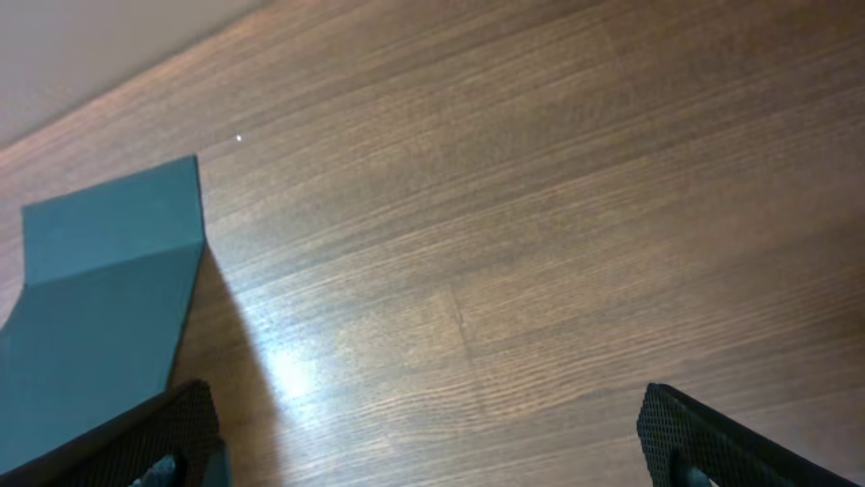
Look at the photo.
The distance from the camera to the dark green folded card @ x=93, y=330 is 37.4 cm.
